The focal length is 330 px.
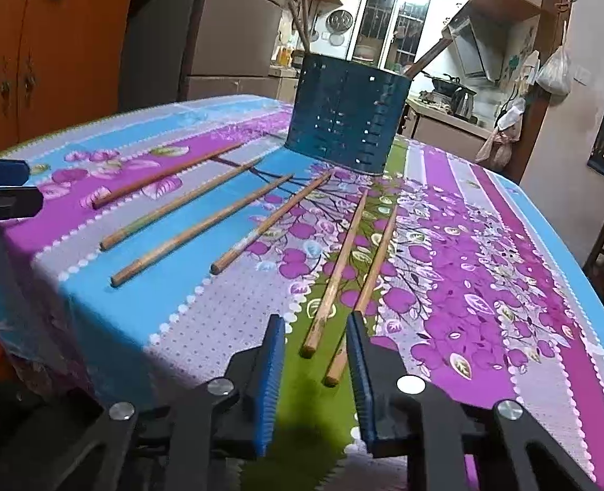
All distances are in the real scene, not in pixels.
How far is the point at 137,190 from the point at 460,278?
0.964 feet

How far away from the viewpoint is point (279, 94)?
1.801m

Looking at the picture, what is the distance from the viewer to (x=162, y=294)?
0.173 meters

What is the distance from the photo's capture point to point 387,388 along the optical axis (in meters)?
0.076

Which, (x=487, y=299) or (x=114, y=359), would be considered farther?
(x=487, y=299)

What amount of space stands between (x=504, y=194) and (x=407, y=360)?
1.771ft

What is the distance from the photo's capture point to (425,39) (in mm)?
2904

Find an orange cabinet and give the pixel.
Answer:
[10,54]

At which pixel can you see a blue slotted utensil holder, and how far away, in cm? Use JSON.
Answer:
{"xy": [349, 115], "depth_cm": 39.3}

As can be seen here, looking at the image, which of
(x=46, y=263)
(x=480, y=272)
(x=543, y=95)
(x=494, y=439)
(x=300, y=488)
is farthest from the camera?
(x=543, y=95)

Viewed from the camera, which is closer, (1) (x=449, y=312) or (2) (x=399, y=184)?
(1) (x=449, y=312)

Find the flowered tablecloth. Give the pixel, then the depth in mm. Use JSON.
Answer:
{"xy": [501, 278], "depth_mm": 264}

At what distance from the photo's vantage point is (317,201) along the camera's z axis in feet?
1.045

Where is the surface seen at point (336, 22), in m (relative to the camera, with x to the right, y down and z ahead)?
(0.347, -2.458, 2.974)

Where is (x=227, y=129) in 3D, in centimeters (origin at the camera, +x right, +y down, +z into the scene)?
(-11.9, -18.5, 49.0)

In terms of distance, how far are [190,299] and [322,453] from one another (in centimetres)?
10.7

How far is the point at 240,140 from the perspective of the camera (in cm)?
44.7

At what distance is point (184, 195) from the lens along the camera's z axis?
26.8cm

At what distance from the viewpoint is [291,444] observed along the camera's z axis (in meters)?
0.121

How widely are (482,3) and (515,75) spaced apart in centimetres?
55.7
